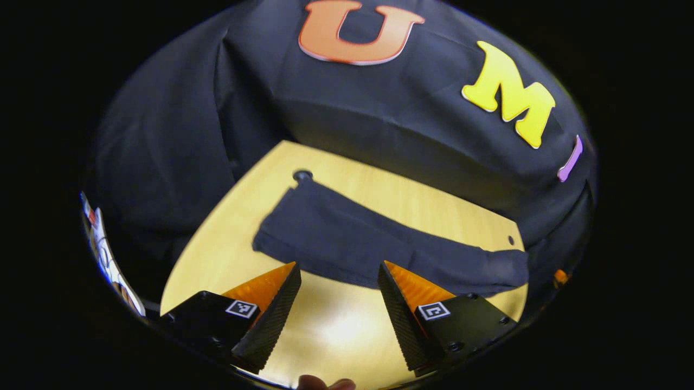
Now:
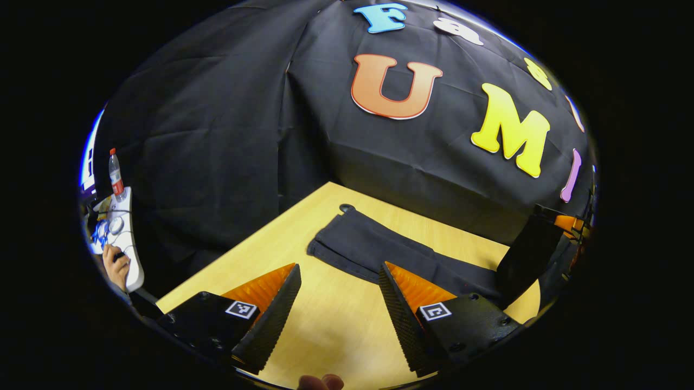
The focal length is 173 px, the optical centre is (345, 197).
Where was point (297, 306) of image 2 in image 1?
hidden
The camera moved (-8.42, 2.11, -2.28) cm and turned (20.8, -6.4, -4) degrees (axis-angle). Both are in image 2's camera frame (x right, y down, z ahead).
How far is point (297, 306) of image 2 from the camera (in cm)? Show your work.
Match in image 1: hidden, so can't triangulate
Estimated depth ≈ 23.1 cm
